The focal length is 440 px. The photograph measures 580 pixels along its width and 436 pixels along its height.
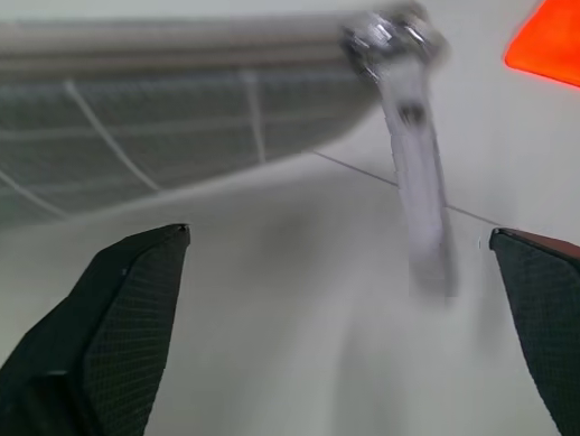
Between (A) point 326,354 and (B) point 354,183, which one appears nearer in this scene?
(A) point 326,354

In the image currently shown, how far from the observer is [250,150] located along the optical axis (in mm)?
139

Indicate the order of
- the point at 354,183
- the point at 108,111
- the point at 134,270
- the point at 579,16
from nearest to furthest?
1. the point at 134,270
2. the point at 108,111
3. the point at 354,183
4. the point at 579,16

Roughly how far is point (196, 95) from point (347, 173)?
154 millimetres

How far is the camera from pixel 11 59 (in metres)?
0.088

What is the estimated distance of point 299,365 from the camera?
17.3 cm

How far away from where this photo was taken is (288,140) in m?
0.139

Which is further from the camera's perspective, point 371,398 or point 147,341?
point 371,398

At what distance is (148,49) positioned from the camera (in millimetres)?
91

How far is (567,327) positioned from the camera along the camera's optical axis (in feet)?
0.240

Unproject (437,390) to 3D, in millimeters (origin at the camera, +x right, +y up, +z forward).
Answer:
(56, -65, 167)

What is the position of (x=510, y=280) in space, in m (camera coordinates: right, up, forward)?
(0.047, -0.013, 0.094)

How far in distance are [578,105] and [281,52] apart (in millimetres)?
285

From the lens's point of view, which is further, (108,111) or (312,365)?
(312,365)

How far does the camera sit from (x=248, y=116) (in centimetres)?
11.5

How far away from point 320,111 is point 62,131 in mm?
65

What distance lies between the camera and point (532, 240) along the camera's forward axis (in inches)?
3.42

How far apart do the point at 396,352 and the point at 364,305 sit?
24 millimetres

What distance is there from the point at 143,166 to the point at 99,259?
59 mm

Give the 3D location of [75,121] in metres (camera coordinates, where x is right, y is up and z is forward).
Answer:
(-0.050, 0.022, 0.102)

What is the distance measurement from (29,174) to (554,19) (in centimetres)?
39.7

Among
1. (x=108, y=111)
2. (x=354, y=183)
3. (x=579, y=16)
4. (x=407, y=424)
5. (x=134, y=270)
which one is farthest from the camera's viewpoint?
(x=579, y=16)

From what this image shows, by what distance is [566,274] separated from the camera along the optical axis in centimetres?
7.4
